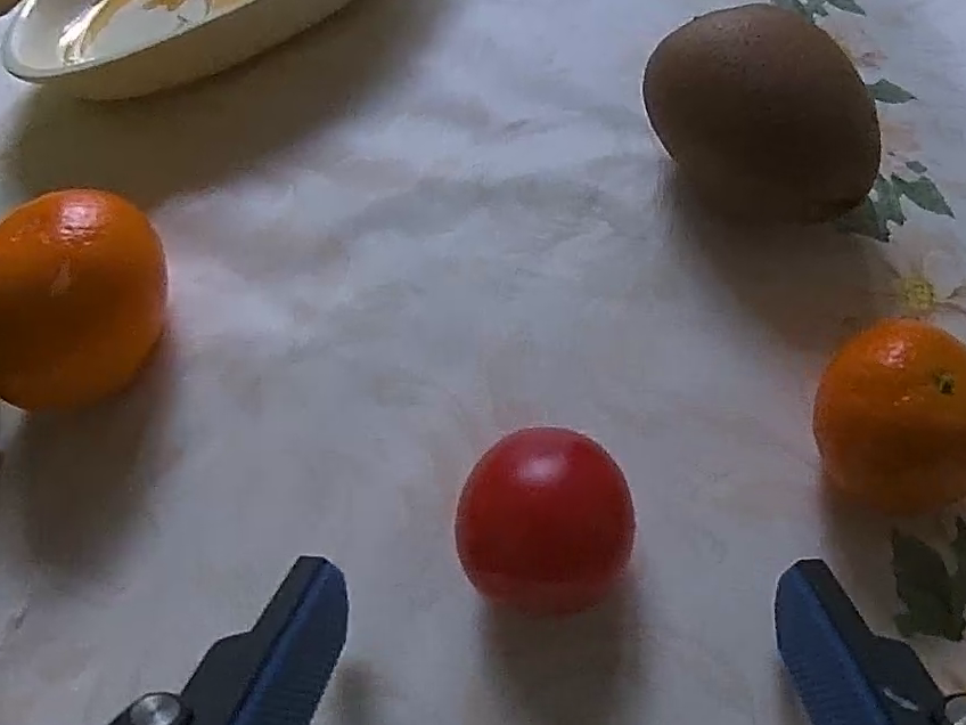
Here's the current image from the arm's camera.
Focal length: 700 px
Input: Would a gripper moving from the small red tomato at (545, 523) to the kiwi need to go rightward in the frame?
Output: yes
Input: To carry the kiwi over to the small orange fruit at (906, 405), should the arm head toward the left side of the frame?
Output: no
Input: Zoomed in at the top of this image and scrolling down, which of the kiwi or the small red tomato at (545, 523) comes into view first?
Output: the kiwi
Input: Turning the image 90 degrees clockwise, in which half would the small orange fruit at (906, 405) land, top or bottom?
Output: bottom
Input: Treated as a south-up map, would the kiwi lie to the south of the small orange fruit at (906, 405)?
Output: yes
